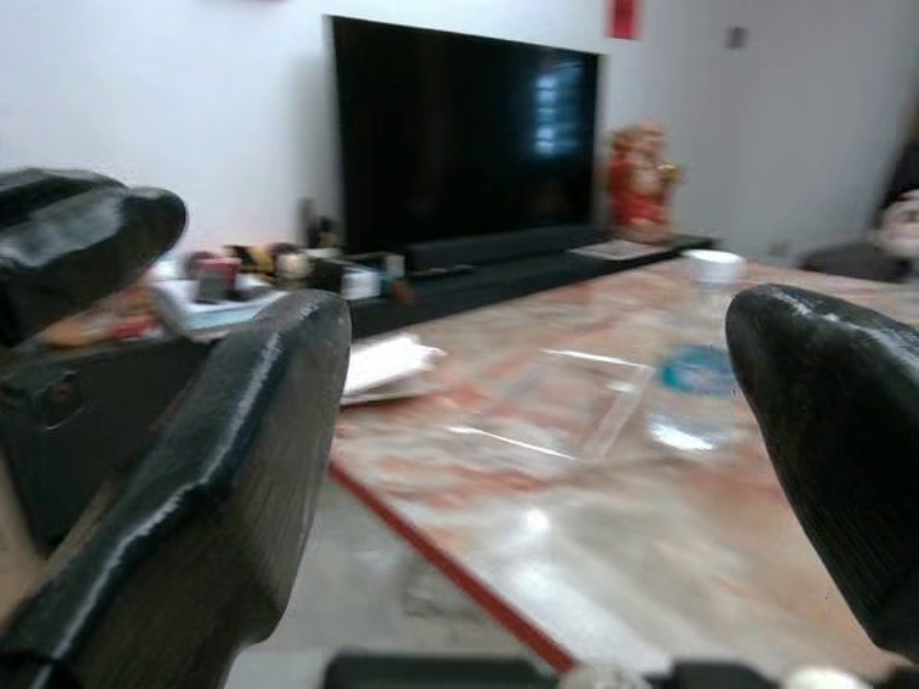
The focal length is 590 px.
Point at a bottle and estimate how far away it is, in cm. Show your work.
Position in the image: (697, 359)
Edge pixels: (691, 457), (698, 251)
Apparent span = √((698 − 691)² + (457 − 251)²) = 206 px
Real span ≈ 14.1 cm
Depth = focal length × real span / apparent span = 590 × 14.1 / 206 = 40.4 cm
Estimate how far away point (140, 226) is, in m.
0.153
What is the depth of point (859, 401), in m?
0.068
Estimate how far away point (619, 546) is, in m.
0.312
